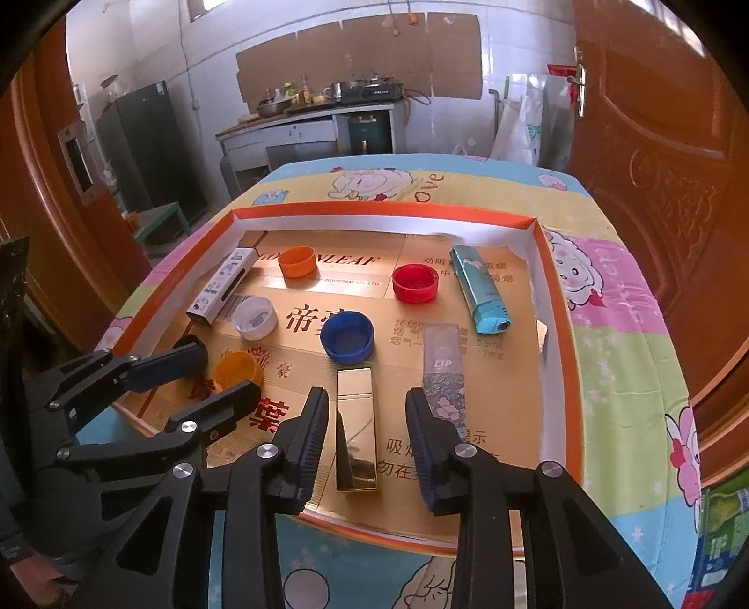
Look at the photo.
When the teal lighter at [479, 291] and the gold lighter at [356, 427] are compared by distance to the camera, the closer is the gold lighter.
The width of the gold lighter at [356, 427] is 0.7 inches.
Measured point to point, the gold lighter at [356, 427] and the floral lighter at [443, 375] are 1.9 inches apart.
